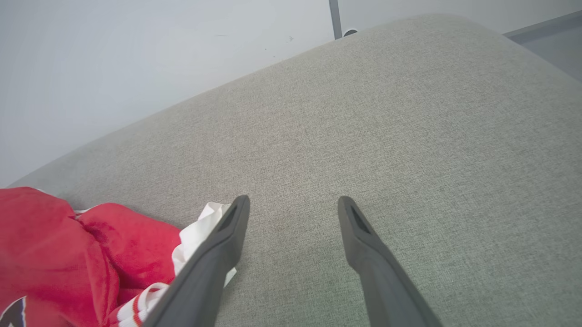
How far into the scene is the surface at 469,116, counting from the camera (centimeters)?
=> ~21.0 cm
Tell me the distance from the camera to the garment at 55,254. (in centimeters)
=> ~19.7 cm
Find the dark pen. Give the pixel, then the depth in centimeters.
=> No dark pen in view, so I can't say.
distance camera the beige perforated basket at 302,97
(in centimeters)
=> I can't tell, because I don't see any beige perforated basket.
